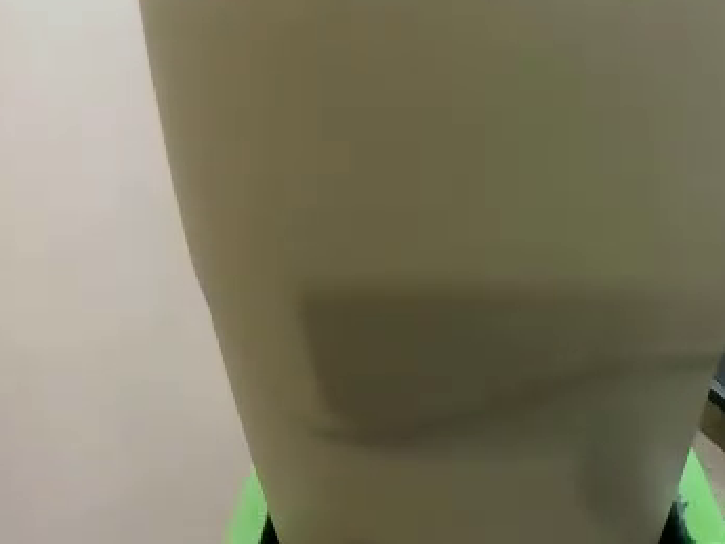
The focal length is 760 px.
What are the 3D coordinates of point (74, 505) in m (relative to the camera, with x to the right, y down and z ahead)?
(-0.082, 0.065, 0.197)

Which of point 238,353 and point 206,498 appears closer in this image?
point 238,353

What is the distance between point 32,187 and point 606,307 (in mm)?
312

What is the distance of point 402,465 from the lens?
74 mm

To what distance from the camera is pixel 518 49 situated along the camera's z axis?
50mm

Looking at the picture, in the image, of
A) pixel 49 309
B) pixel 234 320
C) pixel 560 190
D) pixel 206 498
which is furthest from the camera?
pixel 49 309

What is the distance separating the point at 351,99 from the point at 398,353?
0.023 meters

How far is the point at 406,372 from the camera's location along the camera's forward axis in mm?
67

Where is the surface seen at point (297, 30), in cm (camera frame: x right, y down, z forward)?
(-0.5, -1.7, 5.2)

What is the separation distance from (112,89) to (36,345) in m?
0.206

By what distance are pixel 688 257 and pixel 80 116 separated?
0.369 meters

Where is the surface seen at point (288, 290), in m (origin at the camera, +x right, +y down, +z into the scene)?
(-0.007, 0.002, 0.067)

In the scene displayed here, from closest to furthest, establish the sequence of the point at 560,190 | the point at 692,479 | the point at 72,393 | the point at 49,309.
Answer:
the point at 560,190
the point at 692,479
the point at 72,393
the point at 49,309

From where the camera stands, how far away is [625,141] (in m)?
0.054

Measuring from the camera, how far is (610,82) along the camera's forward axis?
0.051 metres

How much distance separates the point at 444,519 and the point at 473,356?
0.024 metres

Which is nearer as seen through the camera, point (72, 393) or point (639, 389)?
point (639, 389)

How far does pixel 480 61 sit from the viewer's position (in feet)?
0.165

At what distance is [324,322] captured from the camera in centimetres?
6.7

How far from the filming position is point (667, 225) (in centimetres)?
5.9

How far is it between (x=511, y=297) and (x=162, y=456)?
177 mm

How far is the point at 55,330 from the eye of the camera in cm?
25.1

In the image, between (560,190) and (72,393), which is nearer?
(560,190)
